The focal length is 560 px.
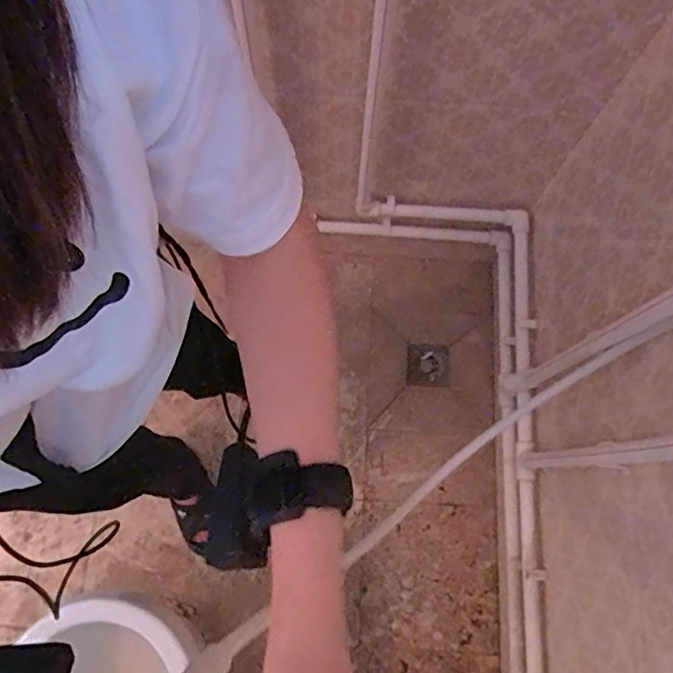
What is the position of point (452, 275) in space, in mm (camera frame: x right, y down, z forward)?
(296, -156, 1430)

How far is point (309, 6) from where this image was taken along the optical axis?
0.71 meters

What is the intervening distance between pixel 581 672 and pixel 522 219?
78.4 centimetres

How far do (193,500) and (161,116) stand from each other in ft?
3.64

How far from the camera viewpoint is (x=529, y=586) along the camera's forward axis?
3.247 ft

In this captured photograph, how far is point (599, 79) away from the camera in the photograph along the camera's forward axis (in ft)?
2.61

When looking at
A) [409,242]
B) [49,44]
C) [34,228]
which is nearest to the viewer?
[49,44]

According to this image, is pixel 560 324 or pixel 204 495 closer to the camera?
pixel 560 324

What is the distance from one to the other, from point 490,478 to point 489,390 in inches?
8.39

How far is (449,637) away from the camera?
123.6 cm

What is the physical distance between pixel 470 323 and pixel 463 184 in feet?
1.43

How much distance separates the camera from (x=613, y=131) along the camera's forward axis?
33.16 inches

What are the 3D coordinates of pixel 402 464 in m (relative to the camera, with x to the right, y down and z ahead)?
(0.154, 0.301, 1.321)

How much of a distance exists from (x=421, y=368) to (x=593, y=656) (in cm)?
75.6

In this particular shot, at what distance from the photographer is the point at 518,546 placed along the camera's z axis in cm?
104.3

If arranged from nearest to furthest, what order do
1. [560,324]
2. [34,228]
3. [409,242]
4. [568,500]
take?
1. [34,228]
2. [568,500]
3. [560,324]
4. [409,242]

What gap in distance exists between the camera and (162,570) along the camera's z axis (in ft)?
4.17

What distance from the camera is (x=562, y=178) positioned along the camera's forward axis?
1.00m

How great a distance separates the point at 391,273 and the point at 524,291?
0.44 m

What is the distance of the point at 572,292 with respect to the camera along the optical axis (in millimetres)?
939

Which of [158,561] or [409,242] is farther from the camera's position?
[409,242]

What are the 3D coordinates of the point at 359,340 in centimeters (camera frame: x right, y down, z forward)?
(6.0, 1.0, 148.2)

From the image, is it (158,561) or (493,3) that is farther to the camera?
(158,561)
